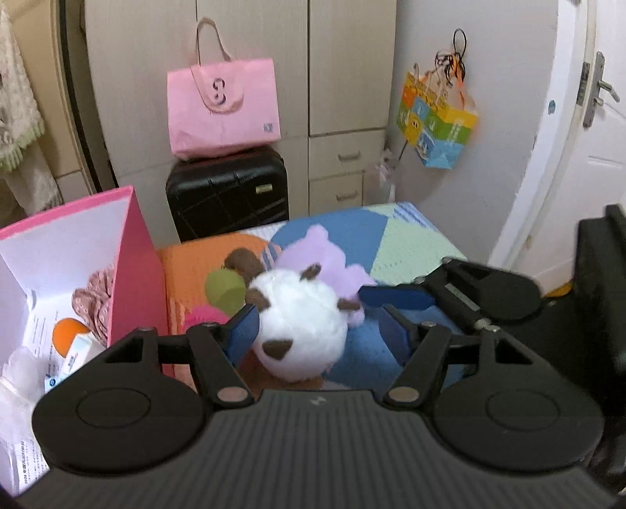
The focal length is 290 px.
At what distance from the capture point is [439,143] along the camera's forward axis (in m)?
0.724

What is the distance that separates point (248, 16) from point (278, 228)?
0.756 metres

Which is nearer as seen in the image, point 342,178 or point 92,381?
point 92,381

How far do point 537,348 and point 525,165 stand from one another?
655 mm

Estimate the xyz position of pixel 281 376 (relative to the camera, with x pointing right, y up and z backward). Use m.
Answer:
(-0.025, -0.096, -0.192)

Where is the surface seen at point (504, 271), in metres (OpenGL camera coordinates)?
(0.124, -0.019, -0.162)

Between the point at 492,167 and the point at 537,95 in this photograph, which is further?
the point at 492,167

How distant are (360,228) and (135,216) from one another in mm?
260

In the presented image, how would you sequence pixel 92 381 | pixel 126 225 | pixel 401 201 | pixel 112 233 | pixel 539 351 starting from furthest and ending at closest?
pixel 401 201, pixel 112 233, pixel 126 225, pixel 539 351, pixel 92 381

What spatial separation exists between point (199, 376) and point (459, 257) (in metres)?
0.336

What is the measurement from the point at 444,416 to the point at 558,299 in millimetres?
135

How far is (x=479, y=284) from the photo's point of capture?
162 mm

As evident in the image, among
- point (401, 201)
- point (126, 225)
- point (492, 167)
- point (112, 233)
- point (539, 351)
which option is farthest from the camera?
point (401, 201)

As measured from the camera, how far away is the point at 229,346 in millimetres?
104

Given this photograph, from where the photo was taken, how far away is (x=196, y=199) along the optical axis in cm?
76.0

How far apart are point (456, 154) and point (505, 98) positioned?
235 mm

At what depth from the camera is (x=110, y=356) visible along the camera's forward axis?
0.069m

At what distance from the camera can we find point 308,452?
0.136ft

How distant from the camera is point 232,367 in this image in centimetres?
7.2

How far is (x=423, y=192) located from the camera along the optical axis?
1.021m

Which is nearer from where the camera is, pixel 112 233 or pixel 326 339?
pixel 326 339

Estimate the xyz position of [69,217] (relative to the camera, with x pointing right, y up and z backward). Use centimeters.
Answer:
(-23.8, 2.3, -20.6)

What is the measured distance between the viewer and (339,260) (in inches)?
10.70
